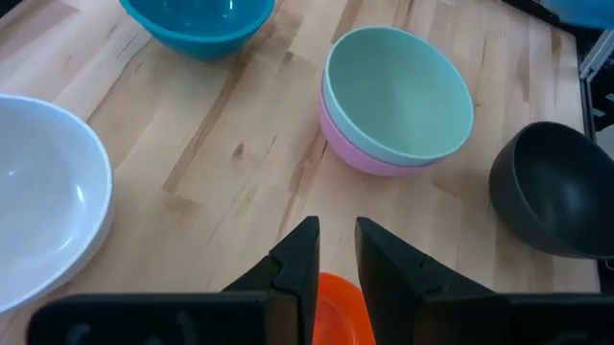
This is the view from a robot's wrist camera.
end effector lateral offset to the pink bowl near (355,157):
right 3.1 centimeters
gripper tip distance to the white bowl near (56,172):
26.6 centimeters
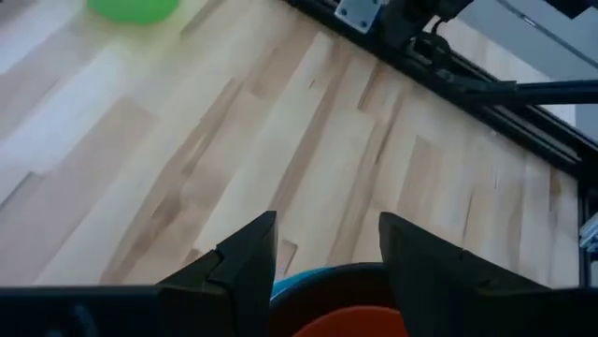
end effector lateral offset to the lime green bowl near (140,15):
left 18.0 centimeters
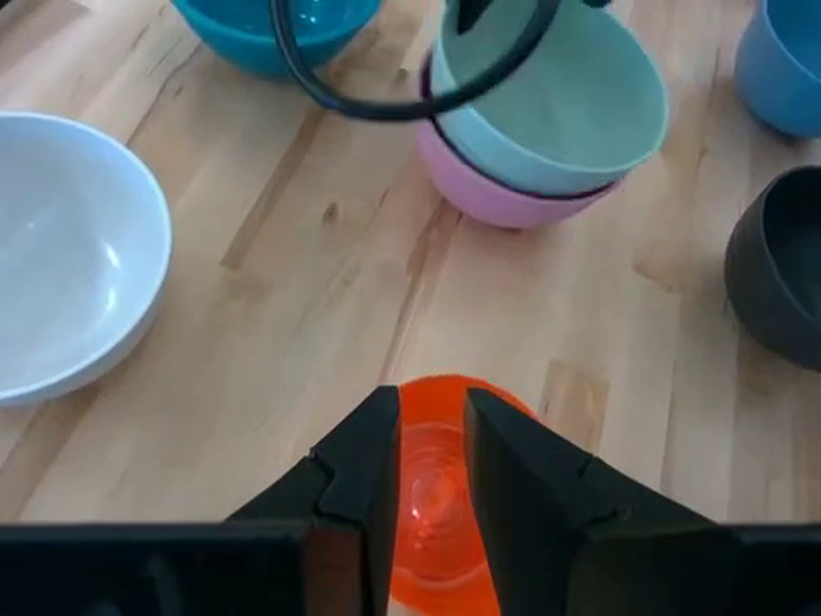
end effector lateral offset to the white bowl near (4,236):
left 22.6 centimeters
